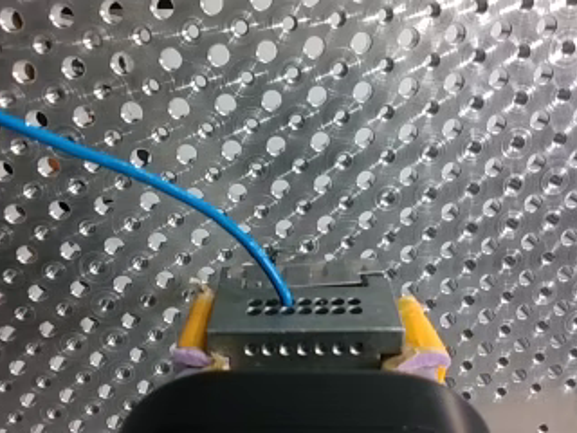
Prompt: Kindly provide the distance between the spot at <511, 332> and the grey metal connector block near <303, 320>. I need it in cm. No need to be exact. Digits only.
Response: 21

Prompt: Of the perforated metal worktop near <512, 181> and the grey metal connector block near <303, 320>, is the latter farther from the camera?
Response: No.

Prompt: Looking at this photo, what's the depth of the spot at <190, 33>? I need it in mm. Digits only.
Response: 226

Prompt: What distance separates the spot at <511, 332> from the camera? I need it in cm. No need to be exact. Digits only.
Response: 28

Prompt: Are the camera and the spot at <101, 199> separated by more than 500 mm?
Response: No.

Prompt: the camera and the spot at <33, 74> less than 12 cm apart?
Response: No.

